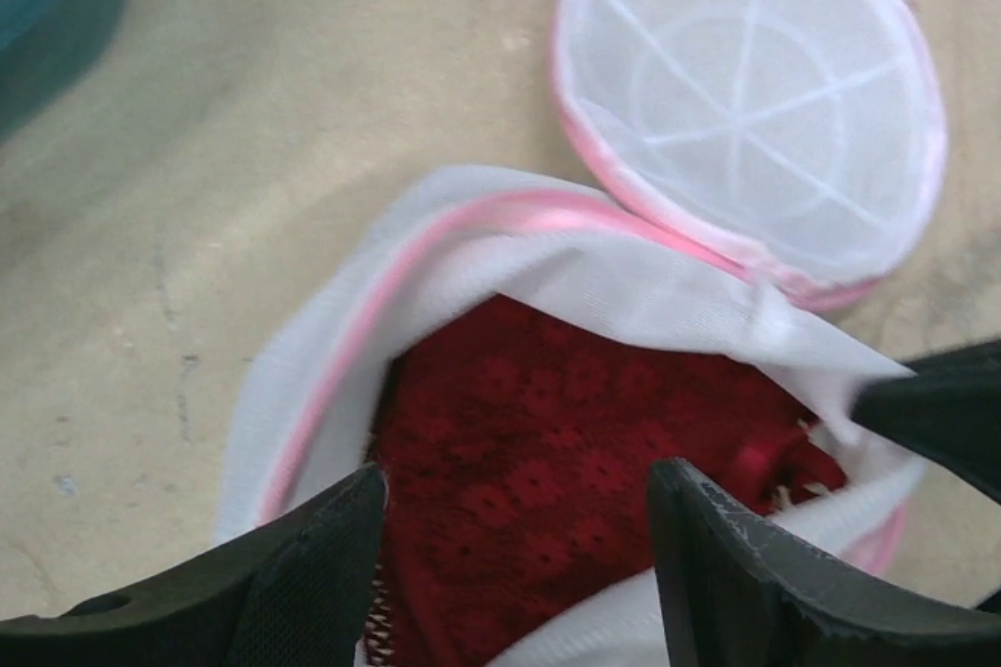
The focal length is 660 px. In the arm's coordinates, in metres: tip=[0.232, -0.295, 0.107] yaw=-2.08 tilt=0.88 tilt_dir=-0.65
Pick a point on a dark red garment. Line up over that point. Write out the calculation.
Dark red garment: pixel (534, 412)
Where the gripper would land: (506, 451)
Error right in the picture ≈ 0.008 m
Error up in the picture ≈ 0.012 m
Picture right, in the arm's axes = (cos(yaw), sin(yaw)) = (cos(-2.08), sin(-2.08)) = (-0.487, -0.873)
Picture up, in the arm's axes = (-sin(yaw), cos(yaw)) = (0.873, -0.487)
Move = error right * picture right + error up * picture up = 0.008 * (-0.487, -0.873) + 0.012 * (0.873, -0.487) = (0.007, -0.013) m
Goal = tip + move = (0.232, -0.295) + (0.007, -0.013) = (0.239, -0.308) m
Distance to move = sqrt(0.007^2 + (-0.013)^2) = 0.015 m
Lined up already (within 0.02 m)? 0.015 < 0.02, so yes
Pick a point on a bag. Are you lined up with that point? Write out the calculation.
Bag: pixel (494, 231)
Where the gripper would land: (506, 451)
Error right in the picture ≈ -0.007 m
Error up in the picture ≈ 0.059 m
Picture right, in the arm's axes = (cos(yaw), sin(yaw)) = (cos(-2.08), sin(-2.08)) = (-0.487, -0.873)
Picture up, in the arm's axes = (-sin(yaw), cos(yaw)) = (0.873, -0.487)
Move = error right * picture right + error up * picture up = -0.007 * (-0.487, -0.873) + 0.059 * (0.873, -0.487) = (0.055, -0.023) m
Goal = tip + move = (0.232, -0.295) + (0.055, -0.023) = (0.287, -0.318) m
Distance to move = sqrt(0.055^2 + (-0.023)^2) = 0.060 m
Lined up (within 0.02 m)? 0.060 >= 0.02, so no
